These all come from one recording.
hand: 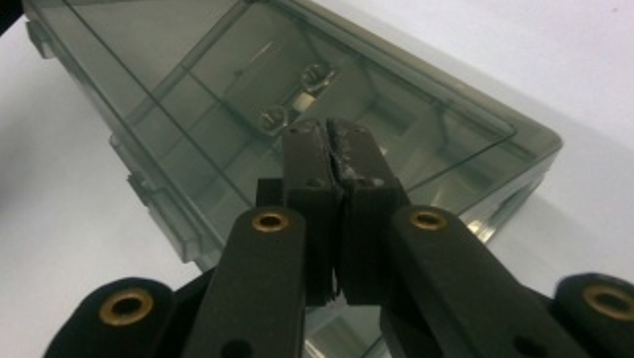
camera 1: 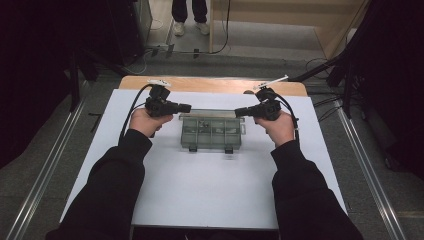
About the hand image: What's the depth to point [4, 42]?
Point [4, 42] sits about 44.0 cm away.

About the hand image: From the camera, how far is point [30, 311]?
27.8 cm from the camera.

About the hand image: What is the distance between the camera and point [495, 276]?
6.3 cm from the camera.

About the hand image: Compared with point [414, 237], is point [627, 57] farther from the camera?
Yes.

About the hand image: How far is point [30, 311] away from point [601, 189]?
33.9 cm

